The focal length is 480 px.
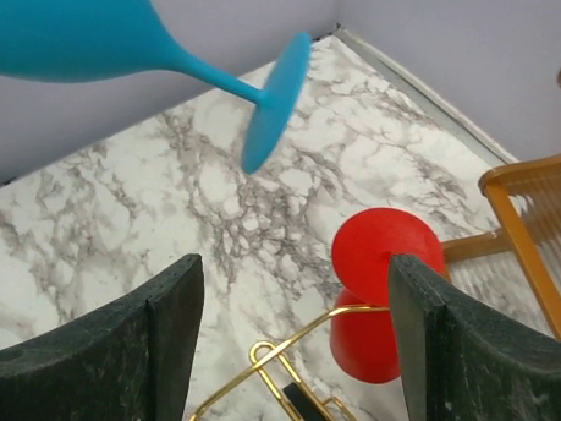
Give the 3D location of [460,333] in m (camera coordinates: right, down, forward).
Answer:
(0.032, 0.022, 0.083)

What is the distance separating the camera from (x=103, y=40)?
193 mm

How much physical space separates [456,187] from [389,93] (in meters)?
0.22

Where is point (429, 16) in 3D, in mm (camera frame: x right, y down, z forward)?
(232, -301, 725)

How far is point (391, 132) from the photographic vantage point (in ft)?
2.48

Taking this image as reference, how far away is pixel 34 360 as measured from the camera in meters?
0.07

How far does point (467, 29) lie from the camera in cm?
66.8

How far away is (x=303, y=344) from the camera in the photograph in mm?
576

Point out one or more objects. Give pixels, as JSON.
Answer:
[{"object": "gold wire", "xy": [265, 375]}]

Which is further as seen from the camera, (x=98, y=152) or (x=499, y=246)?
(x=98, y=152)

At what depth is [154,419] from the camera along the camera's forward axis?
102 mm

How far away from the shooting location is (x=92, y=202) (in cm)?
74.4

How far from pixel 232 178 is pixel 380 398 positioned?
37.9 cm

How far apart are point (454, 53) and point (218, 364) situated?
56.0cm

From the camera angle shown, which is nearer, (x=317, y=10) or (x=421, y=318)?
(x=421, y=318)

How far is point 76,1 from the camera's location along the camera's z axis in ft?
0.59

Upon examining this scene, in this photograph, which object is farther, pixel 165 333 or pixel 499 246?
pixel 499 246

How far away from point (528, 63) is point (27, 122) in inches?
29.50
